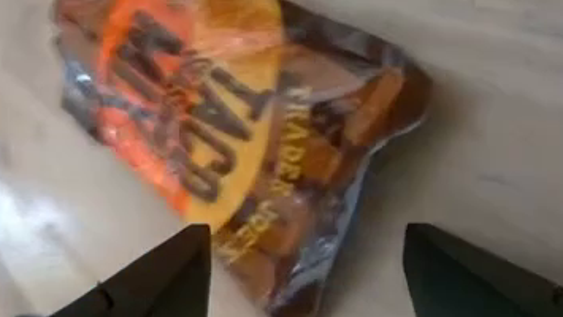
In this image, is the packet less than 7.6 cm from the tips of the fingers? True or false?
true
